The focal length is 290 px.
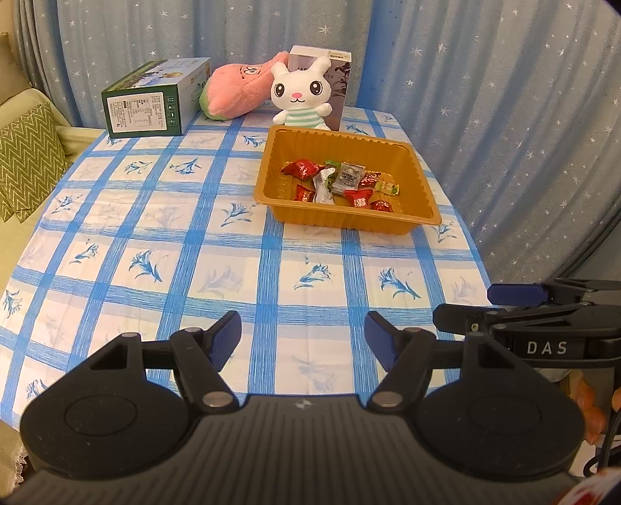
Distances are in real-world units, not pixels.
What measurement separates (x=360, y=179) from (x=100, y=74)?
1199 millimetres

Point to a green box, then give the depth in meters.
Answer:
(151, 105), 0.517 meters

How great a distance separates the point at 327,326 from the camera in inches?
13.53

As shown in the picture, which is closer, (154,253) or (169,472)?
(169,472)

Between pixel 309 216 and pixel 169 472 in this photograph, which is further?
pixel 309 216

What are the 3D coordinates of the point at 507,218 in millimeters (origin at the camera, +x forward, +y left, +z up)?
(951, -820, 111)

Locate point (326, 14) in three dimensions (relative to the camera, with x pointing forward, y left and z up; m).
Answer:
(0.571, -0.059, 0.595)

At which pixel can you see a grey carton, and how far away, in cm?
(333,77), 55.0 cm

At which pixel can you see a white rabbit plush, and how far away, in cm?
[300, 97], 51.8 cm

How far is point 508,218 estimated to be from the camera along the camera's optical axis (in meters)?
0.950

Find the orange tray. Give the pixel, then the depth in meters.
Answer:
[423, 186], 0.443 meters

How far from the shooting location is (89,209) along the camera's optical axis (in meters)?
0.416

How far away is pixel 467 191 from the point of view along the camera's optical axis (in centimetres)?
91.1

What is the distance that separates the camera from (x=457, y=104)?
699mm

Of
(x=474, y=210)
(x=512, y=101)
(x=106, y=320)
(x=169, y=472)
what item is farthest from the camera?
(x=474, y=210)

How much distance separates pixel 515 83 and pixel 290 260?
81.6 centimetres

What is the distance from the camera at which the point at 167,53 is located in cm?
73.2

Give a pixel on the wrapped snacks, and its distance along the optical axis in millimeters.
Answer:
(342, 183), 484 millimeters

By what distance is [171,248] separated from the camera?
0.392 metres

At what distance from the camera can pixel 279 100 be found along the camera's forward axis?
538mm

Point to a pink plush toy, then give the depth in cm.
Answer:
(236, 93), 57.1 cm

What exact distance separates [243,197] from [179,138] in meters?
0.260

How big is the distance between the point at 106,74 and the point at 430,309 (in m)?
1.382
